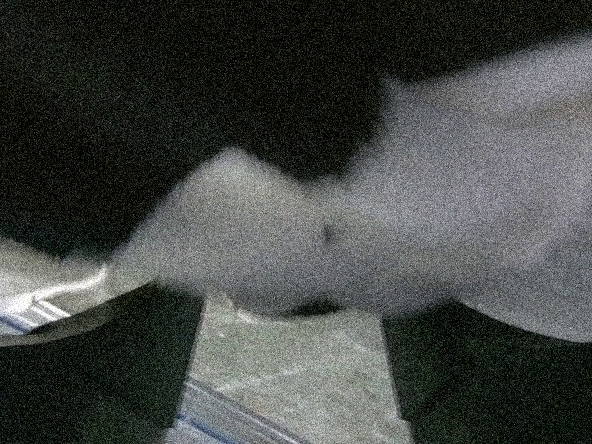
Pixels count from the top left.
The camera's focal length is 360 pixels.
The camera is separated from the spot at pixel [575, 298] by 14 centimetres.
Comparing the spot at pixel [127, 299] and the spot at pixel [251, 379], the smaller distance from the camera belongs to the spot at pixel [127, 299].
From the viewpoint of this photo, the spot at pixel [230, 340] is 22 centimetres away.
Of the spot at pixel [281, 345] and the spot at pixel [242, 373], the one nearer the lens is the spot at pixel [281, 345].
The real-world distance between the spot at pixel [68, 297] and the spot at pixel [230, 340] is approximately 13 centimetres.
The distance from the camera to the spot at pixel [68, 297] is 26 centimetres.
